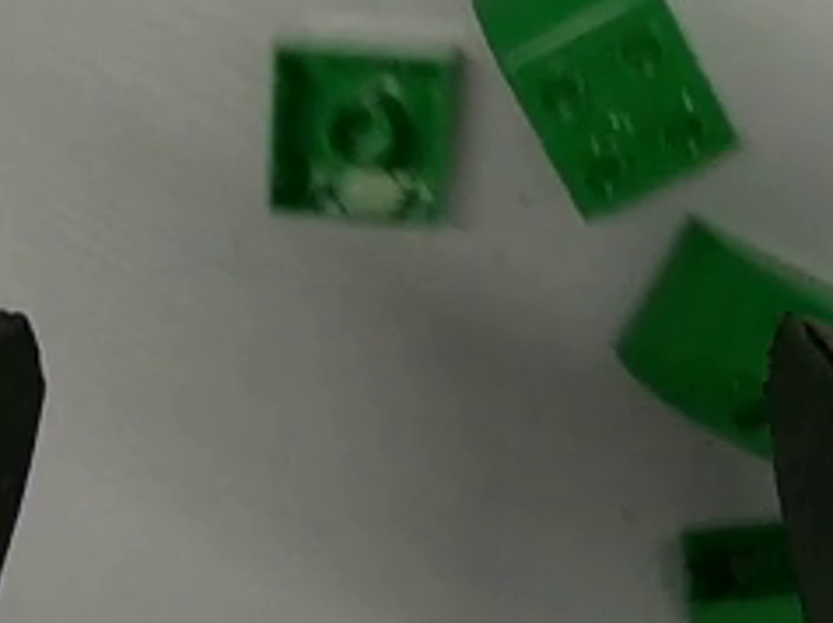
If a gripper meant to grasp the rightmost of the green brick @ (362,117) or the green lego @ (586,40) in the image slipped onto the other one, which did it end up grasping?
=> the green brick
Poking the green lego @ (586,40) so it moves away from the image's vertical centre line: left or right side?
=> left
